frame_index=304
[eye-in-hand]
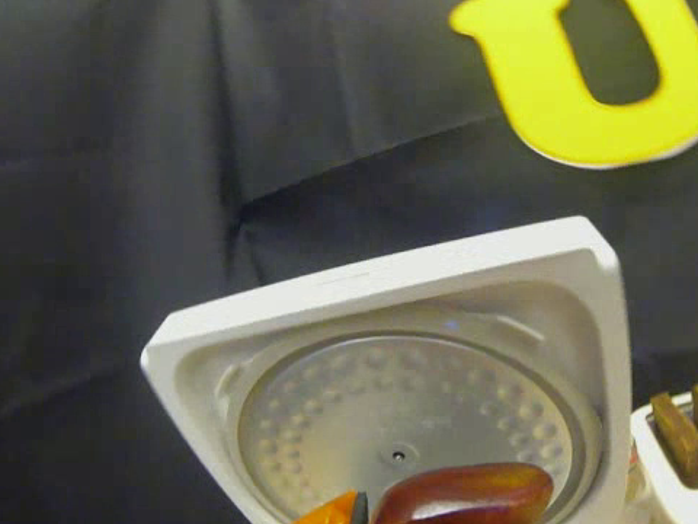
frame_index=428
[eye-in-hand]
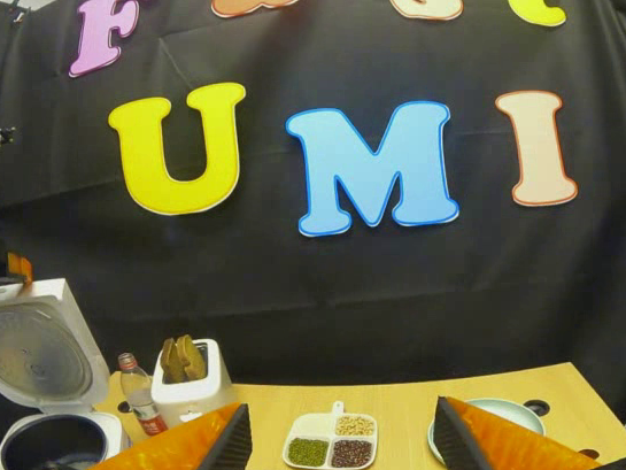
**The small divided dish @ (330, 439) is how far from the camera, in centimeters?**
56 centimeters

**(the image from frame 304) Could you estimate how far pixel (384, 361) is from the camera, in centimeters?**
20 centimeters

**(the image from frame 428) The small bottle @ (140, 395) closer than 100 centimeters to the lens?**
yes

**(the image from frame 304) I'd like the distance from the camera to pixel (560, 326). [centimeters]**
18 centimeters

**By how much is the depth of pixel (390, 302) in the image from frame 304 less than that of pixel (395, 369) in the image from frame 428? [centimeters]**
63 centimeters

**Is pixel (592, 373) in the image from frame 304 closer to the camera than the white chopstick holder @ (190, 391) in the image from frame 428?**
yes

